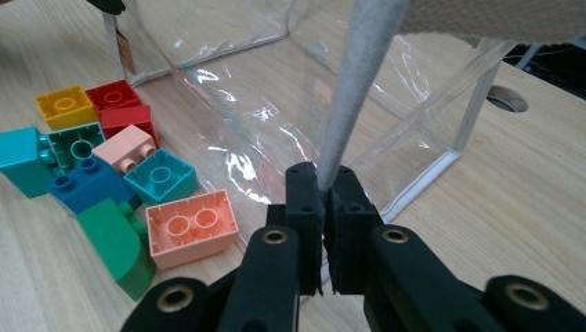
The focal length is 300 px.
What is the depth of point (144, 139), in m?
0.198
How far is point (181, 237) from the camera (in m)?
0.170
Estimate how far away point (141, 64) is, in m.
0.303
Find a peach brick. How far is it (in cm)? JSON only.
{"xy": [192, 224], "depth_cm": 18.0}
